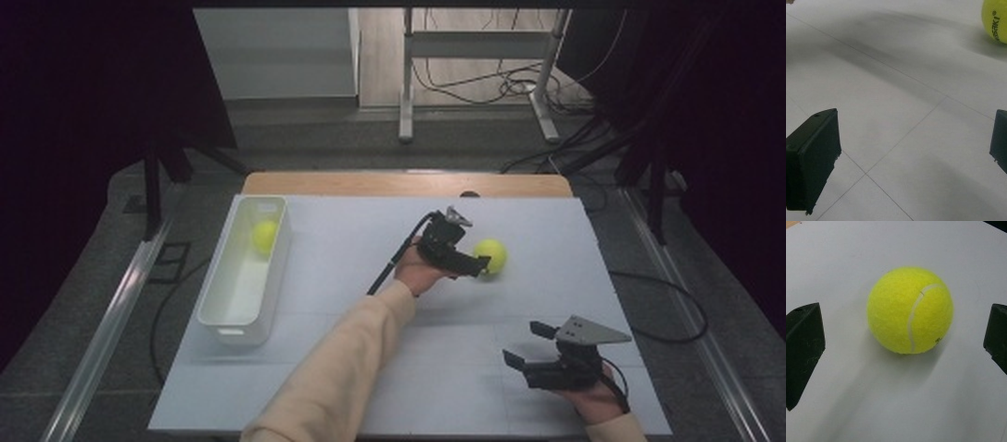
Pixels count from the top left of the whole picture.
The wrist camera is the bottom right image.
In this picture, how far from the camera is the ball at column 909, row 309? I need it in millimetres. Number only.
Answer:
128
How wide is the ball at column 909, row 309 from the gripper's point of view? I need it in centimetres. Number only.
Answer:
6.2
